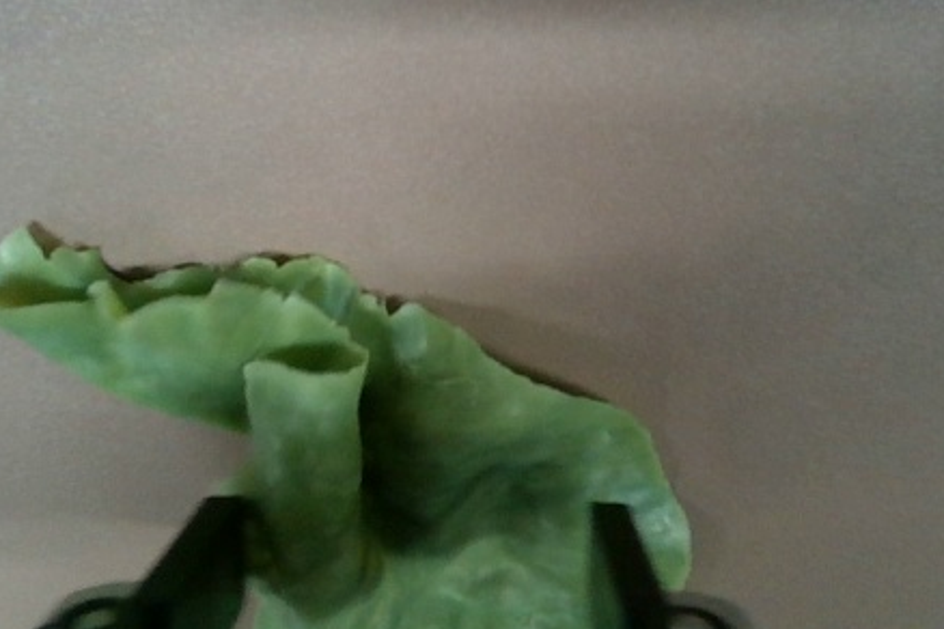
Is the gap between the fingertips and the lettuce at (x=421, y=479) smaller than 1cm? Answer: No
